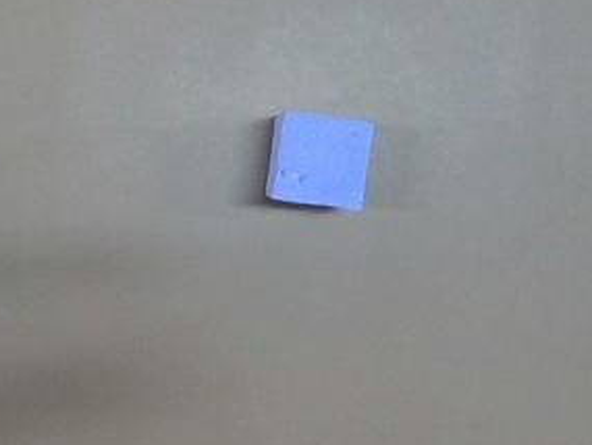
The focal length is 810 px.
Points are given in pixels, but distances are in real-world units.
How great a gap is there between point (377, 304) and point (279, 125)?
0.532 ft

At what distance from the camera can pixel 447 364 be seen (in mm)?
625

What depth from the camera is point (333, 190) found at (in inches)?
21.36

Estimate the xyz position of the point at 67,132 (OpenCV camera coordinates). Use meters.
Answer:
(-0.166, -0.066, 0.575)

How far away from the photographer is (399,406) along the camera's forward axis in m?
0.622

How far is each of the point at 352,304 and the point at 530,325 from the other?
0.138 meters

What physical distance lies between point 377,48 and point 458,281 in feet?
0.599

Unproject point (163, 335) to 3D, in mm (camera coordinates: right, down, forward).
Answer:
(-100, 85, 594)

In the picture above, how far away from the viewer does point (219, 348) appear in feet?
1.970

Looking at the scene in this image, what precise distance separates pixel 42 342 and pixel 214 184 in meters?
0.175

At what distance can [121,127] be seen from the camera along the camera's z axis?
580mm

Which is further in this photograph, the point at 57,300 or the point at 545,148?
the point at 545,148

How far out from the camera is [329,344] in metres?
0.612

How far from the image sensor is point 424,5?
0.603 meters

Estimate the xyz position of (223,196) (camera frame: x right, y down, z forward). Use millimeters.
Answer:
(-54, -19, 593)

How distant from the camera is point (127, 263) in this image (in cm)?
58.7

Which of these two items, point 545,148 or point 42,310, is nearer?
point 42,310

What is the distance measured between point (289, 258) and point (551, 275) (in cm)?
19.9

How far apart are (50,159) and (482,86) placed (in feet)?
1.050

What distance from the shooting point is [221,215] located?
0.594 m

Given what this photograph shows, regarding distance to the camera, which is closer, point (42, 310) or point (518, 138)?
point (42, 310)
